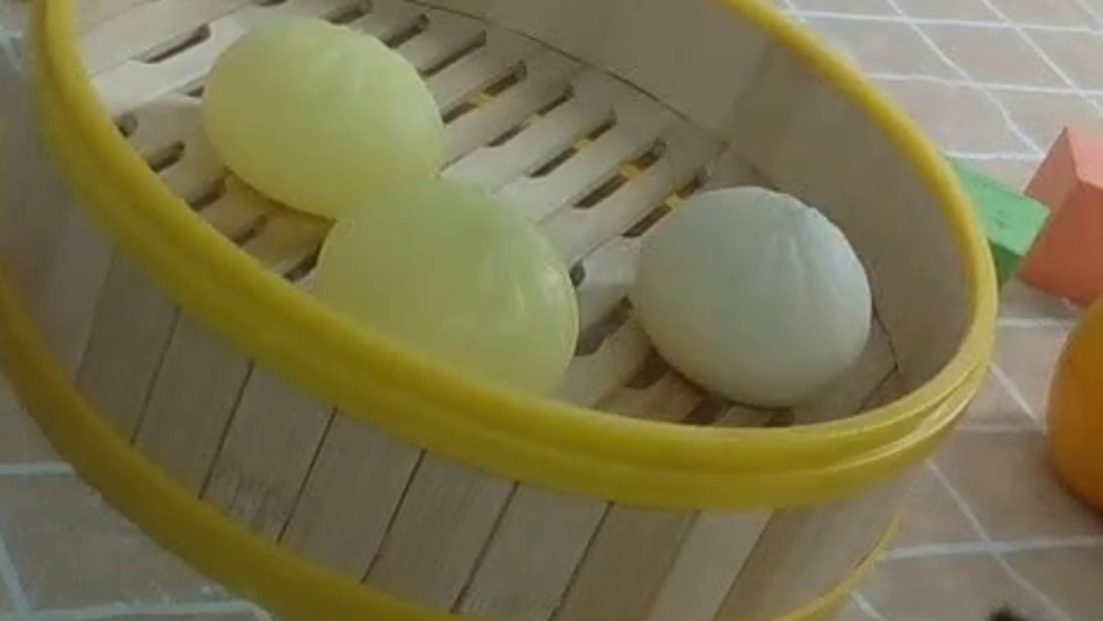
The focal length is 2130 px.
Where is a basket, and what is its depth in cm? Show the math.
Position in the image: (601, 541)
Edge pixels: (29, 59), (903, 496)
Apparent size = sqrt((903 - 29)**2 + (496 - 59)**2) = 977 px
Actual size ~ 19.3 cm
Distance from the camera = focal length * actual size / apparent size = 2130 * 19.3 / 977 = 42.1 cm
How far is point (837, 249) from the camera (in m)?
0.46
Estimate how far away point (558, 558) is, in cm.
39.4
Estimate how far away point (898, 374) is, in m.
0.47
